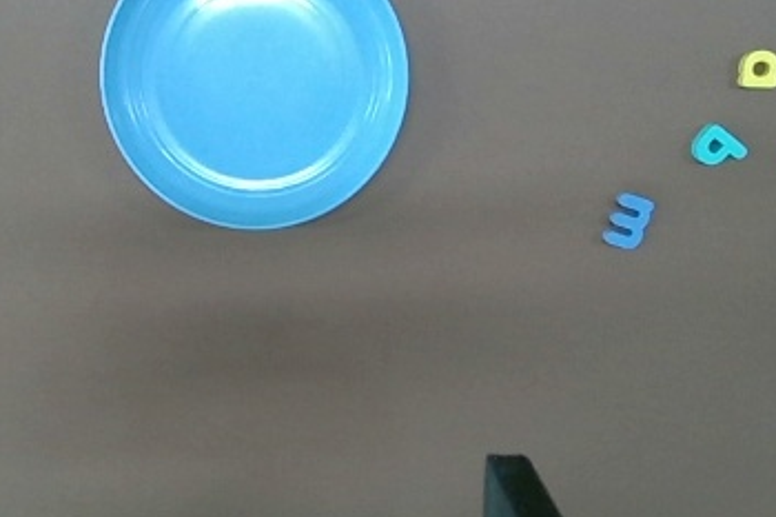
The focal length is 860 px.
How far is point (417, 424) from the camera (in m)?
0.610
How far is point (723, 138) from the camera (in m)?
0.571
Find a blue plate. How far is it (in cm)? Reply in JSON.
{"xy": [256, 74], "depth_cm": 56.8}
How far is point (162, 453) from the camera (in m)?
0.617
